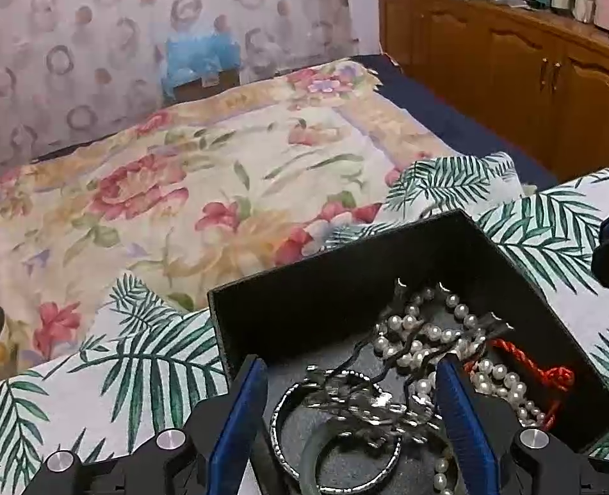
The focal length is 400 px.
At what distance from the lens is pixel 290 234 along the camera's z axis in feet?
2.178

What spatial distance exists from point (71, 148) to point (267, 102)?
68.1cm

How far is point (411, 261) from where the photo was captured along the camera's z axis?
0.621 feet

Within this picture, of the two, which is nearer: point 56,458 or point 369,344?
point 56,458

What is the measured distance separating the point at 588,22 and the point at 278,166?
1.305m

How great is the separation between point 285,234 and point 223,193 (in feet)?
0.736

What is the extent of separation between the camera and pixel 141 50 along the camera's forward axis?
1.569 meters

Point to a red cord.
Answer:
[560, 378]

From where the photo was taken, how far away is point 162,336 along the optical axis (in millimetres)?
217

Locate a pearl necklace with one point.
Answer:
(435, 340)

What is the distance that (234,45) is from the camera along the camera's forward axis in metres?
1.701

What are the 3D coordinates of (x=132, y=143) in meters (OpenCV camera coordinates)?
(-0.519, -0.310, 1.076)

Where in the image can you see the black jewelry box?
(314, 302)

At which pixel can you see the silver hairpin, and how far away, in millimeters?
[371, 405], 157 millimeters

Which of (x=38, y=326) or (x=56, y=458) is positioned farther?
(x=38, y=326)

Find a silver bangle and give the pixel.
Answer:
(287,458)

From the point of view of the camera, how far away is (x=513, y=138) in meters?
1.348

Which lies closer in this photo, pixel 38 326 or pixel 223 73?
pixel 38 326

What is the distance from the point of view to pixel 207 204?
79.6 centimetres

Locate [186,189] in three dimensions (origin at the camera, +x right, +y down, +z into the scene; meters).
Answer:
(-0.267, -0.130, 0.857)

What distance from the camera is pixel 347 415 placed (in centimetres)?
15.9

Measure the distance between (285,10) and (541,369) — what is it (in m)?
1.967
